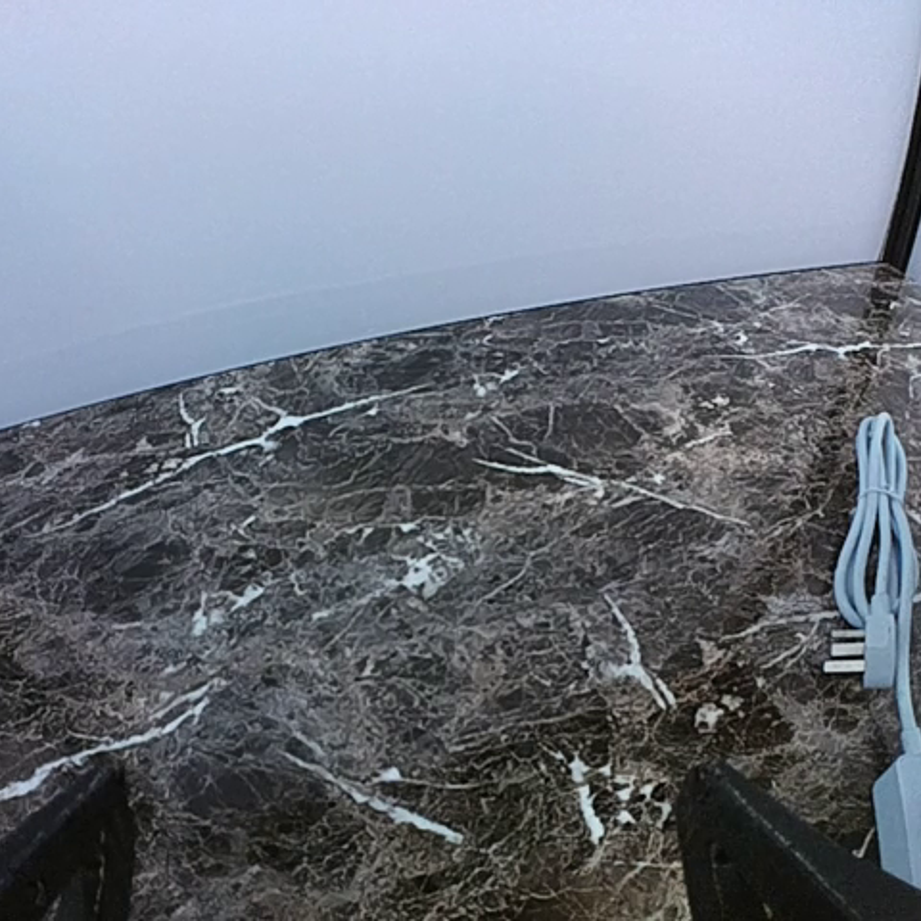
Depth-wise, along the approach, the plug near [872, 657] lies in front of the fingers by 122 mm.
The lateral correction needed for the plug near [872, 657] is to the right.
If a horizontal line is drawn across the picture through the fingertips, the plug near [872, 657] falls above it.
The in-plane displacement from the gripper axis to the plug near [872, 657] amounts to 215 mm to the right and 92 mm down.
